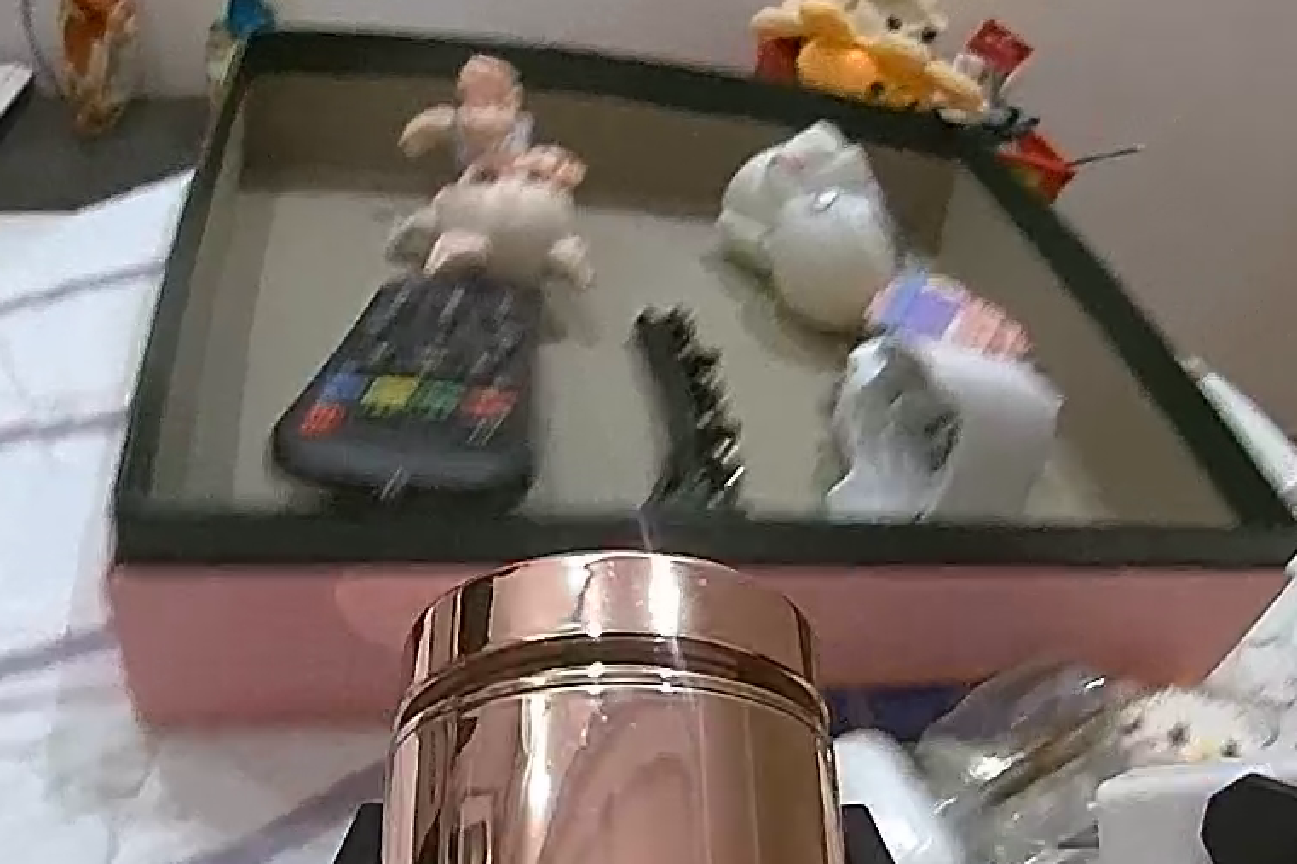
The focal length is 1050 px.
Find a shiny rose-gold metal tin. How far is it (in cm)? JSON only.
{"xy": [609, 854], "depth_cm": 8.1}
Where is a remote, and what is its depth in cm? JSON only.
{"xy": [415, 389], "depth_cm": 18.9}
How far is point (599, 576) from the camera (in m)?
0.096
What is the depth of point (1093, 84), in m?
1.208
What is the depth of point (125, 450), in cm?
16.8
